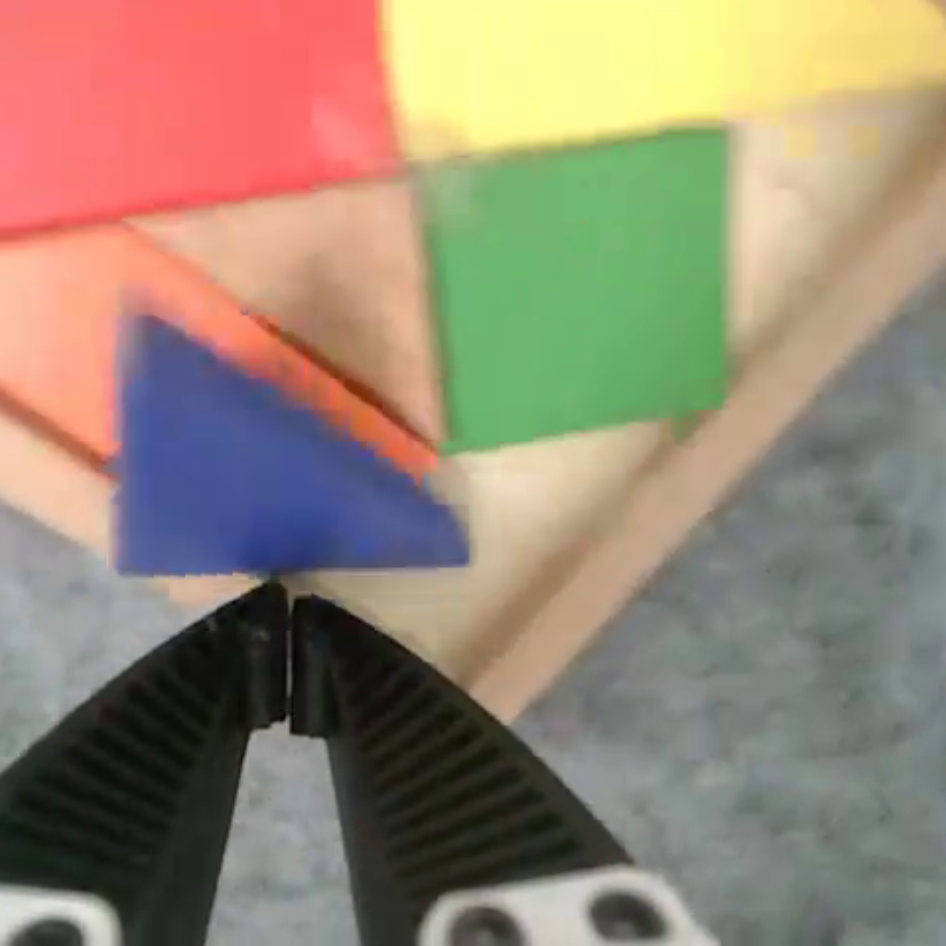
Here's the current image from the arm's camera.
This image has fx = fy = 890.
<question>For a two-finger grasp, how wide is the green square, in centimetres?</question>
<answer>Around 3.7 centimeters.</answer>
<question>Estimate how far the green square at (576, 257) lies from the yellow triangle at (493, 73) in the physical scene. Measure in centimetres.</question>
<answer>Around 2.4 centimeters.</answer>
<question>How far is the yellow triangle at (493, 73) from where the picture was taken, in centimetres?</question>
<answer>Around 10.2 centimeters.</answer>
